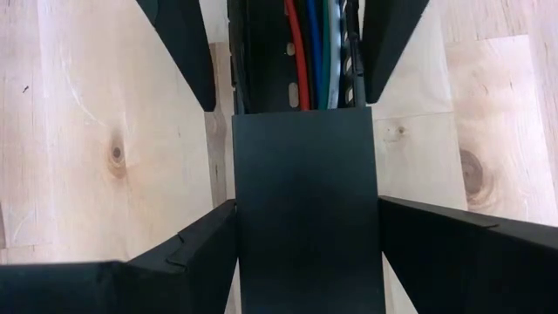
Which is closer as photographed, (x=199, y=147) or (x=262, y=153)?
(x=262, y=153)

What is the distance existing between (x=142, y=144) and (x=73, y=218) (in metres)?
0.055

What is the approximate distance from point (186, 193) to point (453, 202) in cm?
14.0

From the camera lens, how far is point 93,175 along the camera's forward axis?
0.154 meters

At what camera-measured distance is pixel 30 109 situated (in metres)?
0.157

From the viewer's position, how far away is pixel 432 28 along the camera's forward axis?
15.1 cm

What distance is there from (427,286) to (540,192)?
0.370 feet

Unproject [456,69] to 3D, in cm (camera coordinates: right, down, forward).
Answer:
(9.2, -4.8, 14.9)

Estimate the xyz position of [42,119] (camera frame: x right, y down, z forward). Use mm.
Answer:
(-133, -22, 157)

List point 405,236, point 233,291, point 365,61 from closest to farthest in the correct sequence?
point 405,236
point 365,61
point 233,291

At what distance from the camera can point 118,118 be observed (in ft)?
0.508

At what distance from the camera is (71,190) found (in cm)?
15.4

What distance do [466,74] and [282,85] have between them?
0.098 metres

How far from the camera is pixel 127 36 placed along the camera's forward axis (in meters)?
0.157

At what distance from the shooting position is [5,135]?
157 mm

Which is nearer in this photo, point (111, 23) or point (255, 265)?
point (255, 265)

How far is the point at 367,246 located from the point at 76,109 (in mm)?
165

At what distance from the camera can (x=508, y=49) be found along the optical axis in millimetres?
148

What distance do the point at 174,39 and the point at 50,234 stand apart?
0.441ft

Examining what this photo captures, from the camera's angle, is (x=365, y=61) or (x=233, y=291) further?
(x=233, y=291)

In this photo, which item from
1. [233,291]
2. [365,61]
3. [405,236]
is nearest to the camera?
[405,236]

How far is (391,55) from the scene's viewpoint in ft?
0.328

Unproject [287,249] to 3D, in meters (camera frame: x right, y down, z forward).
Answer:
(0.002, 0.031, 0.099)
